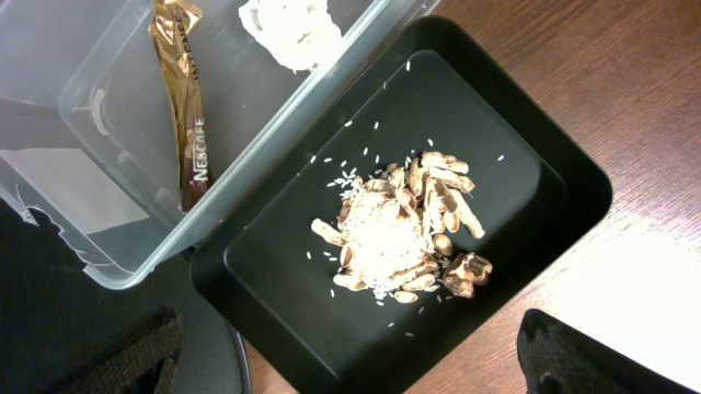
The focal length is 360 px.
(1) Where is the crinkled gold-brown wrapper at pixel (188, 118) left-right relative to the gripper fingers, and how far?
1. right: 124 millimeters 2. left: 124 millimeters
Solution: 2
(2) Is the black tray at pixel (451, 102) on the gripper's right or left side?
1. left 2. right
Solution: 2
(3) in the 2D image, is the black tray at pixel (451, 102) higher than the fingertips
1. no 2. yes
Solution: 2
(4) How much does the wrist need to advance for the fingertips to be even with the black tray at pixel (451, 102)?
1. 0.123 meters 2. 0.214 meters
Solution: 2
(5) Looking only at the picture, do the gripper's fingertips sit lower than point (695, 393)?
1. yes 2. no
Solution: 2
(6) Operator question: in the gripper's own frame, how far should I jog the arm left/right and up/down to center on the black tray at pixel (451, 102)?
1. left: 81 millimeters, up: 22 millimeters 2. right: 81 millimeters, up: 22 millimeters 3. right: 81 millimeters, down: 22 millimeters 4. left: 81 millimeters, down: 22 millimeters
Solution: 2
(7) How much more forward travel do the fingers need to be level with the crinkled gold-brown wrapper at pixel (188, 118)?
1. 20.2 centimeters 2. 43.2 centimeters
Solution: 1
